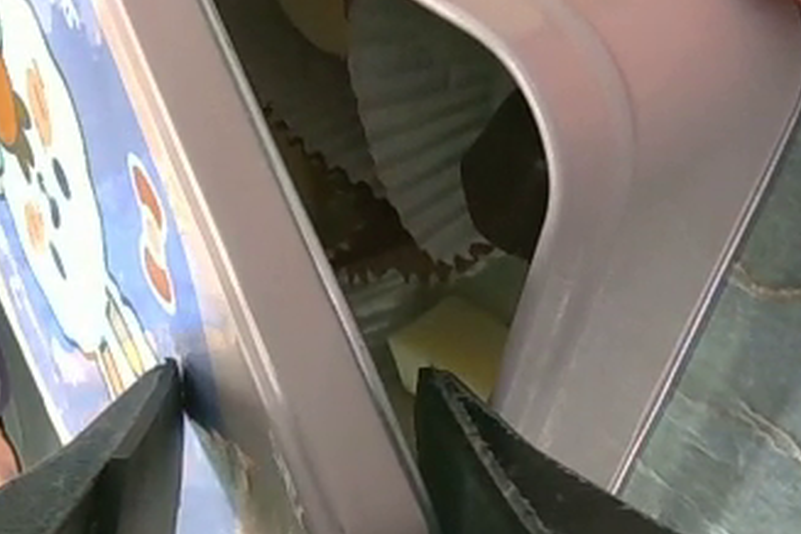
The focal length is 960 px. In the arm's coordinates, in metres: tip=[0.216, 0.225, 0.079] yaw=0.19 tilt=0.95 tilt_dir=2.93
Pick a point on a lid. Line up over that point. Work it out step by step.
Lid: at (131, 206)
Where the gripper would land: (301, 390)
Error right in the picture ≈ -0.027 m
Error up in the picture ≈ 0.025 m
Picture right, in the arm's axes = (cos(yaw), sin(yaw)) = (cos(0.19), sin(0.19)) = (0.982, 0.189)
Picture up, in the arm's axes = (-sin(yaw), cos(yaw)) = (-0.189, 0.982)
Move = error right × picture right + error up × picture up = -0.027 × (0.982, 0.189) + 0.025 × (-0.189, 0.982) = (-0.031, 0.019) m
New position = tip + move = (0.216, 0.225) + (-0.031, 0.019) = (0.185, 0.244) m
Length of the move = √((-0.031)² + 0.019²) = 0.036 m
Lined up to begin with (within 0.02 m)? 0.036 ≥ 0.02, so no
